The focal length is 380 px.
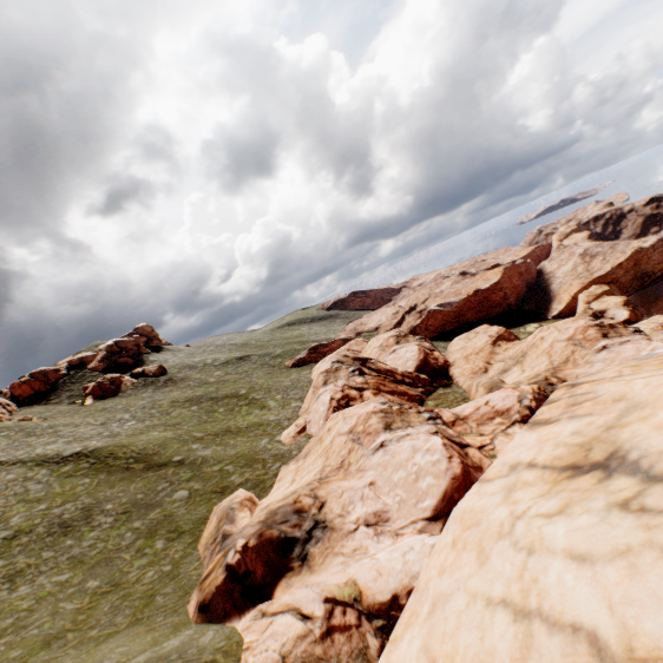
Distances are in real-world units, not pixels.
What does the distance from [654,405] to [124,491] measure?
3683 cm

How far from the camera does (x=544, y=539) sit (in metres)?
2.85

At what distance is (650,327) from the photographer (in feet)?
152

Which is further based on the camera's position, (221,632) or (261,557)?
(261,557)

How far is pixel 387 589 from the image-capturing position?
15685mm

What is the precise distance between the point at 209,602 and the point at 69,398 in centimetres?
6097

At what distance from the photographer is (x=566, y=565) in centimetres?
252

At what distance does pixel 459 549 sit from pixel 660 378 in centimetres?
309

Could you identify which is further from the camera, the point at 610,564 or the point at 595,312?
the point at 595,312

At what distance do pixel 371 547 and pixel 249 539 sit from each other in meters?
6.46

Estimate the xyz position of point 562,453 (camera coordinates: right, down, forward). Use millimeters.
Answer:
(2481, 1330, 3954)

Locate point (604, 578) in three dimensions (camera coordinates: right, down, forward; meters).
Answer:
(1.69, 1.54, 2.23)

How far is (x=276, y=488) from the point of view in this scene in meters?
29.1

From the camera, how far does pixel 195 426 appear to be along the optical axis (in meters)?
45.4

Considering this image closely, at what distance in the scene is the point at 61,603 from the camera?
20.2 m

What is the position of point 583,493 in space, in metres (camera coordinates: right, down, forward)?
(2.12, 1.38, 3.07)

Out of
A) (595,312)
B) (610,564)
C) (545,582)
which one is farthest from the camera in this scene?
(595,312)

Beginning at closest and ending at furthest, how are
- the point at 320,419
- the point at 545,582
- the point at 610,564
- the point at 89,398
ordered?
the point at 610,564 < the point at 545,582 < the point at 320,419 < the point at 89,398

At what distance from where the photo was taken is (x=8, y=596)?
68.9 ft

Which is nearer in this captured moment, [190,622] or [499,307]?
[190,622]

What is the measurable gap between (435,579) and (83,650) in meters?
21.1

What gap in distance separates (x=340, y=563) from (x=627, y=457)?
18729mm

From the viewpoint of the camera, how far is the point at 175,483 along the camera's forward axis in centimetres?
3209
